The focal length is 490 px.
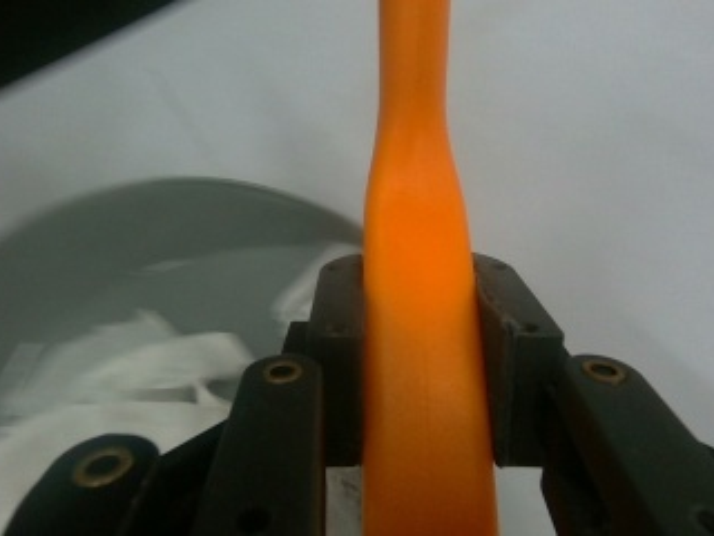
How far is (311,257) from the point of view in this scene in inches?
7.47

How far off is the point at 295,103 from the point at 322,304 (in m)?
0.173

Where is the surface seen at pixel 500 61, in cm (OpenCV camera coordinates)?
(6.7, -9.6, 22.3)

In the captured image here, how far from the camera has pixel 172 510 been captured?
6.2 cm

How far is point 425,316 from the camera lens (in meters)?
0.087

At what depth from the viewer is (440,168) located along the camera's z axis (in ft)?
0.352

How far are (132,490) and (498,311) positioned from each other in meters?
0.059

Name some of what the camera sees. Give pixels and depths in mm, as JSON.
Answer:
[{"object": "orange spatula", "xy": [420, 322], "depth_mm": 86}]

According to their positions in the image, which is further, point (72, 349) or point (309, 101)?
point (309, 101)

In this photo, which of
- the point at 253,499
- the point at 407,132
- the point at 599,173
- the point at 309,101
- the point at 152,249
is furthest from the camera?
the point at 309,101

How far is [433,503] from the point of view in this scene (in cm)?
7.3

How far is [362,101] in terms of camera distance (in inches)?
8.95

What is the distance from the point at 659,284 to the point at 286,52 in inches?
8.17

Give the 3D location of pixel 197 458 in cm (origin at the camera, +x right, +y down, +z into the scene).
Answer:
(-2.2, 2.6, 6.7)

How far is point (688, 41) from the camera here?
0.682 ft

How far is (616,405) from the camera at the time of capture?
0.062 m

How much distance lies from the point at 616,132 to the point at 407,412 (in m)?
0.167

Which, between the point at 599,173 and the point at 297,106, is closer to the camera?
the point at 599,173
